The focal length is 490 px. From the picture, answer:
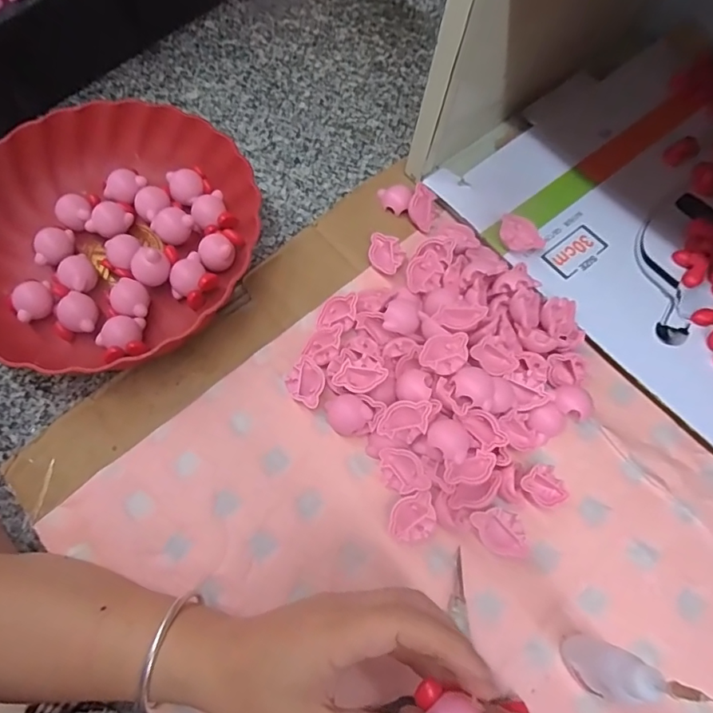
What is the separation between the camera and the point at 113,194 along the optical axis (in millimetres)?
400

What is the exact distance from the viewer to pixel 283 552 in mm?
312

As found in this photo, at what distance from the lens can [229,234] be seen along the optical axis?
0.389m

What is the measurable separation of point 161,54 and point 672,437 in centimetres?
56.8

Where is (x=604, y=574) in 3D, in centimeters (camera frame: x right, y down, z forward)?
(16.0, 14.6, 33.3)

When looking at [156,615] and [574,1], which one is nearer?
[156,615]

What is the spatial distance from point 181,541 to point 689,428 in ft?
1.176

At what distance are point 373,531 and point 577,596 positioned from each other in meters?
0.137

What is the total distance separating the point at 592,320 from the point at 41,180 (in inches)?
18.39

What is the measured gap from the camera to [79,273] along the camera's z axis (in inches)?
14.08

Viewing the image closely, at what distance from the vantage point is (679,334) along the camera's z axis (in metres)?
0.391

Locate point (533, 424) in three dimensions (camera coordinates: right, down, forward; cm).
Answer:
(12.0, 5.0, 35.7)

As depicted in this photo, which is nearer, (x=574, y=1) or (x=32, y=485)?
(x=32, y=485)

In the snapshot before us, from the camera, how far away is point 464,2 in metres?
0.312

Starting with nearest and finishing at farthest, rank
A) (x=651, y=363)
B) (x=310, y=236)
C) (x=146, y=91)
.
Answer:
(x=651, y=363)
(x=310, y=236)
(x=146, y=91)

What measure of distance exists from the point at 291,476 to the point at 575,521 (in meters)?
0.198

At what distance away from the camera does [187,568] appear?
30.2 centimetres

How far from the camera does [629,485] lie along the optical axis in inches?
13.89

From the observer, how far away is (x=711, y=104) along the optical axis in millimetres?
483

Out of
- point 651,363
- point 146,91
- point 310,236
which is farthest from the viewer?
point 146,91

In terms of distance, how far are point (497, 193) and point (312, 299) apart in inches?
7.12

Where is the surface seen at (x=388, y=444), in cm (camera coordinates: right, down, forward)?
(1.9, 6.2, 33.8)

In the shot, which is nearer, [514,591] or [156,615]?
[156,615]
